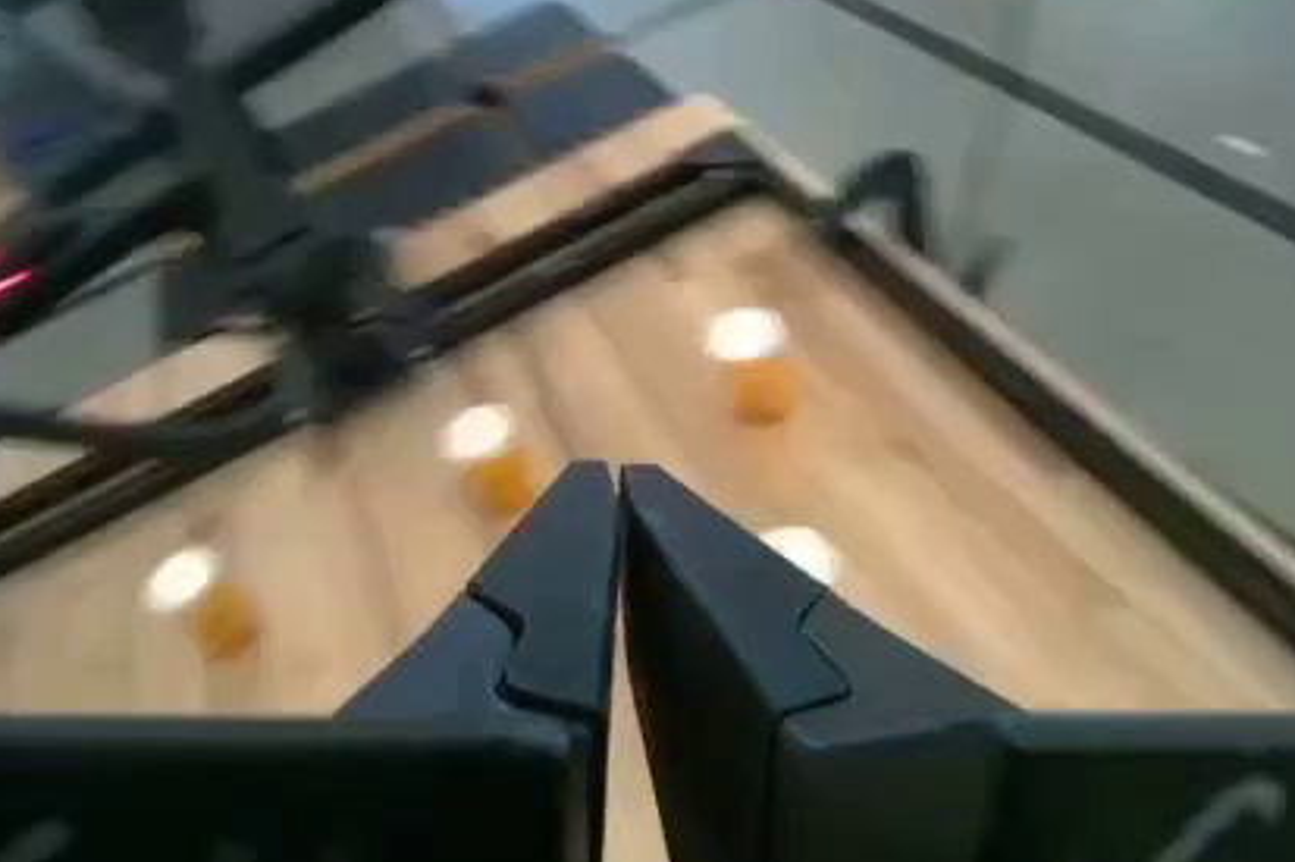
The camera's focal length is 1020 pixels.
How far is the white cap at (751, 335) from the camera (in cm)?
62.8
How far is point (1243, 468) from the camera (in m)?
1.450
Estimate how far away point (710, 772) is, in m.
0.071
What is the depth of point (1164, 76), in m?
2.139
